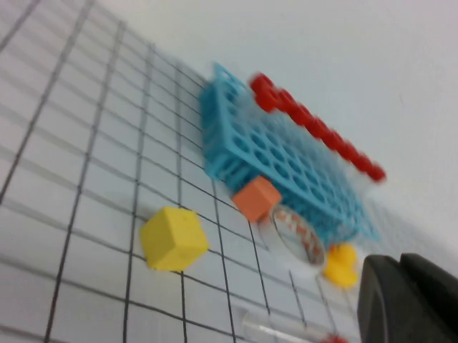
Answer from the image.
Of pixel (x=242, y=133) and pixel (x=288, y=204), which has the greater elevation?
pixel (x=242, y=133)
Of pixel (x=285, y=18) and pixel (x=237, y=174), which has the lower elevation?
pixel (x=237, y=174)
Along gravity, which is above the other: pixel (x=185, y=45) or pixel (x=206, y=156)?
pixel (x=185, y=45)
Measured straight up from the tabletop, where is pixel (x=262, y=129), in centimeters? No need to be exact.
about 5 cm
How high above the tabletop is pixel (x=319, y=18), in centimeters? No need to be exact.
about 17 cm
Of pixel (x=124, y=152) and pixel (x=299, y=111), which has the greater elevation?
pixel (x=299, y=111)
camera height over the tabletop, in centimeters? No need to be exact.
about 22 cm
